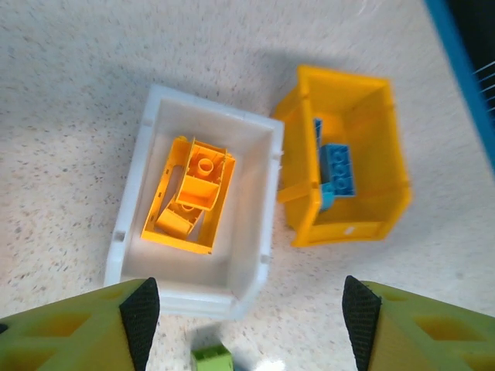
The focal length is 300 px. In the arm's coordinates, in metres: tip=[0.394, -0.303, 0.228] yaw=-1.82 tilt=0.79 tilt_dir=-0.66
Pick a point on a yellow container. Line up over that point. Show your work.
Yellow container: at (344, 224)
Where the gripper would land: (169, 270)
Offset right in the picture ~ 0.171 m
Offset up in the picture ~ 0.047 m
Picture right, in the arm's axes = (cos(yaw), sin(yaw)) = (cos(-1.82), sin(-1.82)) = (-0.247, -0.969)
Picture up, in the arm's axes = (-sin(yaw), cos(yaw)) = (0.969, -0.247)
Move = offset right * picture right + offset up * picture up = 0.171 * (-0.247, -0.969) + 0.047 * (0.969, -0.247) = (0.003, -0.177) m
Goal = tip + move = (0.394, -0.303) + (0.003, -0.177) = (0.397, -0.480) m
Distance to move = sqrt(0.003**2 + (-0.177)**2) = 0.177 m
Lined up before the move (within 0.02 m)? 0.177 >= 0.02, so no
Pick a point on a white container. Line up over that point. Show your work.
White container: at (250, 255)
Where the gripper would land: (169, 270)
Offset right in the picture ~ 0.060 m
Offset up in the picture ~ 0.014 m
Picture right, in the arm's axes = (cos(yaw), sin(yaw)) = (cos(-1.82), sin(-1.82)) = (-0.247, -0.969)
Picture up, in the arm's axes = (-sin(yaw), cos(yaw)) = (0.969, -0.247)
Move = offset right * picture right + offset up * picture up = 0.060 * (-0.247, -0.969) + 0.014 * (0.969, -0.247) = (-0.001, -0.062) m
Goal = tip + move = (0.394, -0.303) + (-0.001, -0.062) = (0.393, -0.365) m
Distance to move = sqrt((-0.001)**2 + (-0.062)**2) = 0.062 m
Lined up before the move (within 0.02 m)? 0.062 >= 0.02, so no
